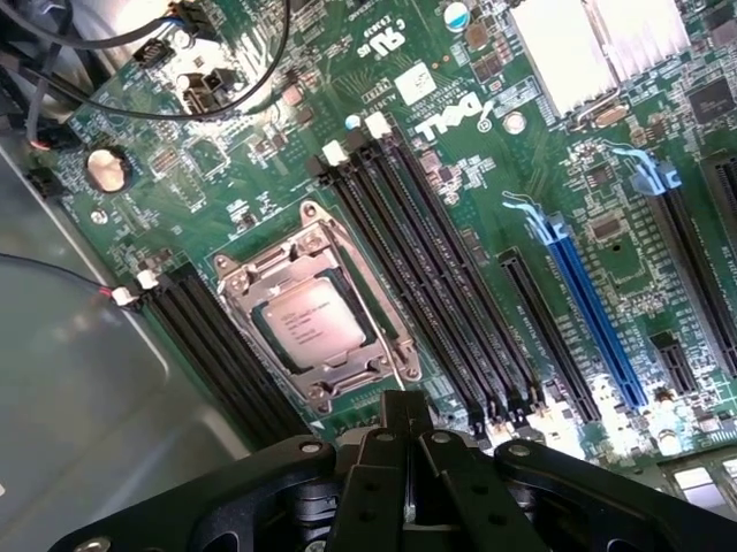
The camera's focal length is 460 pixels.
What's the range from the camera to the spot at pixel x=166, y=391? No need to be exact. Maybe 25 cm.
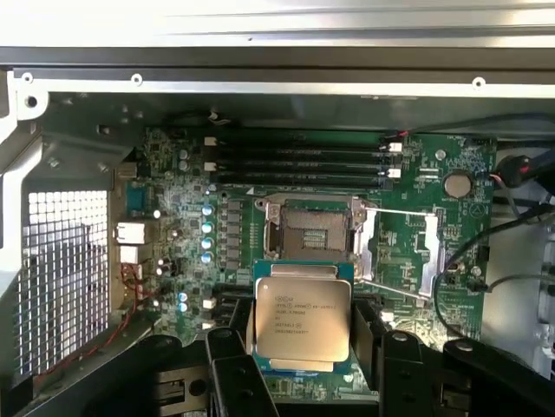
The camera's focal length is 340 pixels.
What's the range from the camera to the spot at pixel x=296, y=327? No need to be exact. Maybe 14 cm.
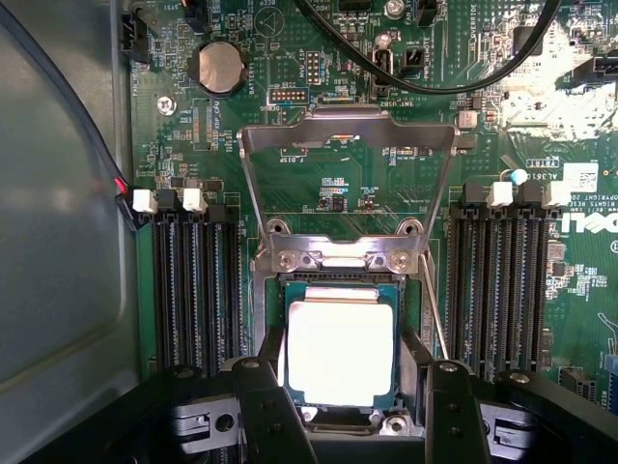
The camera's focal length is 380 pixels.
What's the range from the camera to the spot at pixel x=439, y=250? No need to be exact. Maybe 16 cm.
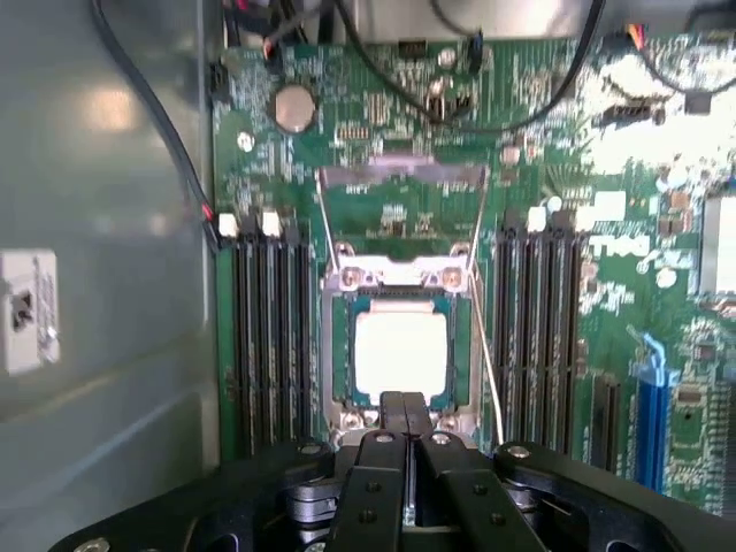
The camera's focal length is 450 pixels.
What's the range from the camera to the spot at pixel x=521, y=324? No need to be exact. Maybe 21 cm.
